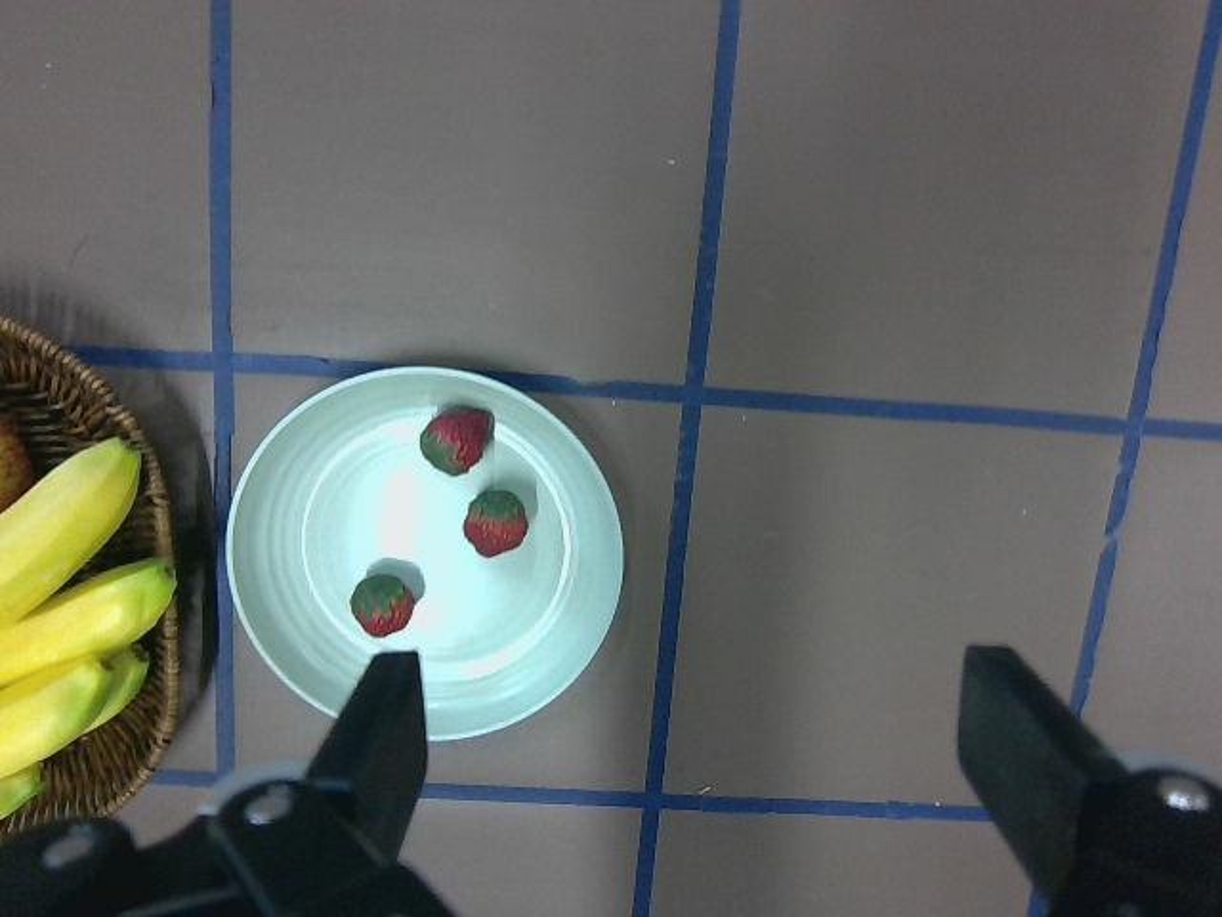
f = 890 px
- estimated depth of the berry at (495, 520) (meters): 0.439
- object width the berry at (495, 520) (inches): 1.2
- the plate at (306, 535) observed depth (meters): 0.461
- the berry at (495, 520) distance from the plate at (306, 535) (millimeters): 103
